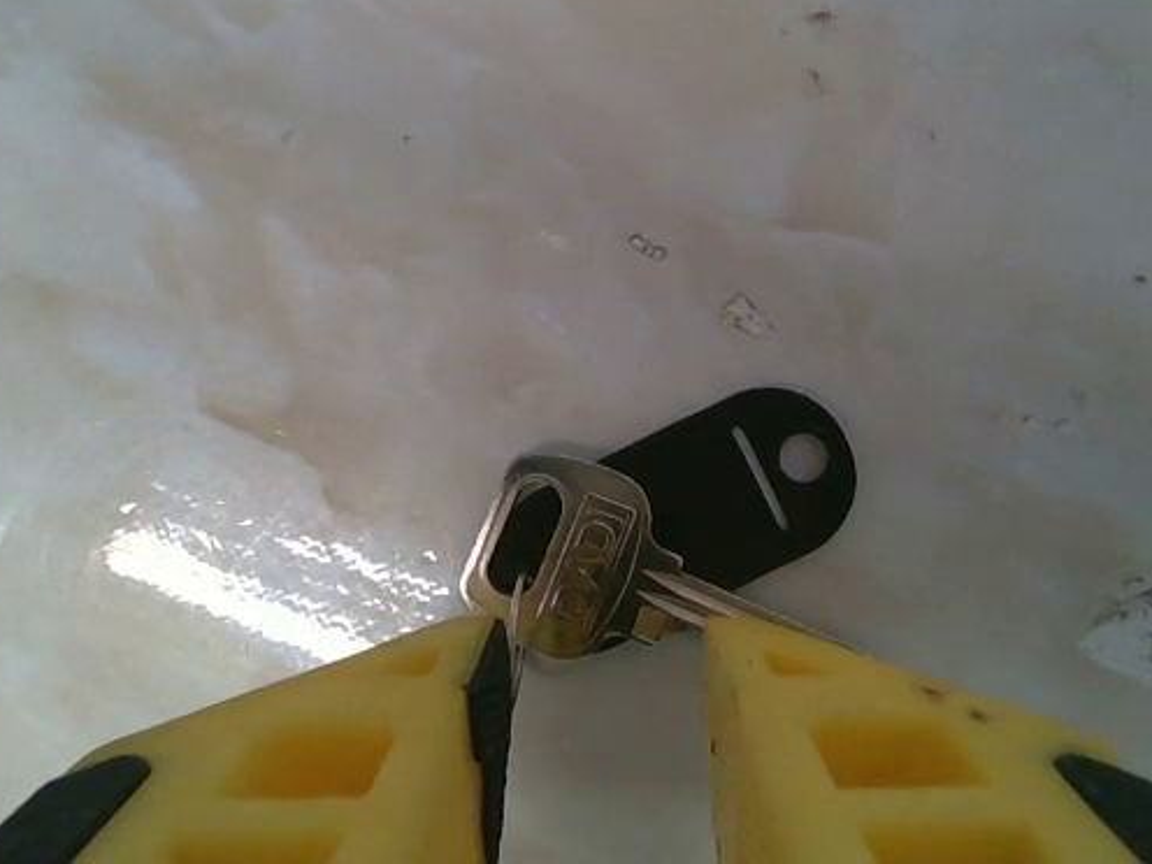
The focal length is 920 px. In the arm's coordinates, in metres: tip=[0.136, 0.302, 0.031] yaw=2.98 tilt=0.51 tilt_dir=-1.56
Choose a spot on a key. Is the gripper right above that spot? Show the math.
Key: pixel (605, 584)
Going straight down, the gripper lands at: (618, 609)
Offset right in the image ≈ -0.001 m
Offset up in the image ≈ 0.003 m
Image right, in the arm's axes = (cos(yaw), sin(yaw)) = (cos(2.98), sin(2.98)) = (-0.987, 0.161)
Image up, in the arm's axes = (-sin(yaw), cos(yaw)) = (-0.161, -0.987)
Move = offset right × image right + offset up × image up = -0.001 × (-0.987, 0.161) + 0.003 × (-0.161, -0.987) = (0.001, -0.003) m
New position = tip + move = (0.136, 0.302) + (0.001, -0.003) = (0.137, 0.299) m
Distance to move = √(0.001² + (-0.003)²) = 0.003 m
Lined up (within 0.02 m)? 0.003 < 0.02, so yes
